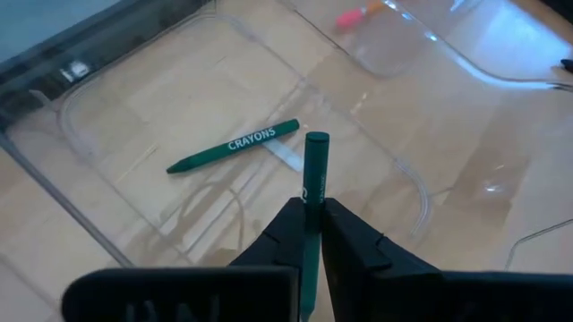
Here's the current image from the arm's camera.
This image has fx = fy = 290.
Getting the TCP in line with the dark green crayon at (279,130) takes 1.7 cm to the left and 1.0 cm up.
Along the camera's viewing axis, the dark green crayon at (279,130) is 19.6 cm out.
